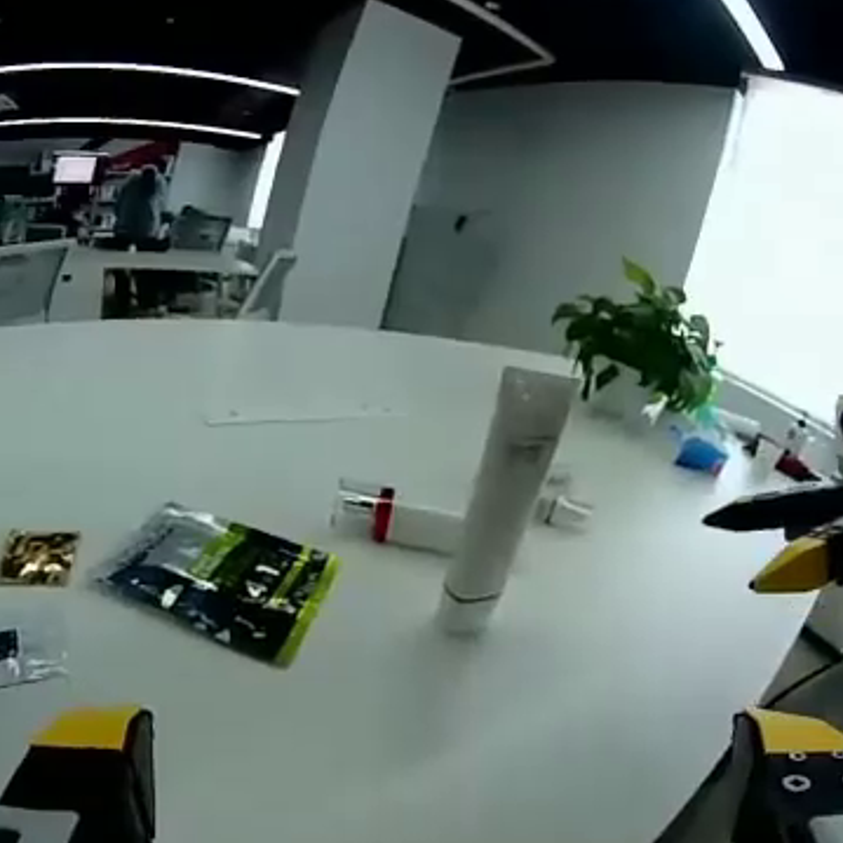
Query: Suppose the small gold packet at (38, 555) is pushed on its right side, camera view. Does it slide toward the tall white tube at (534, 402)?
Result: no
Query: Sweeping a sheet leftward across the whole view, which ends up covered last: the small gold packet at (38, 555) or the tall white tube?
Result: the small gold packet
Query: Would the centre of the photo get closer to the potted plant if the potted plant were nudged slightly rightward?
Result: no
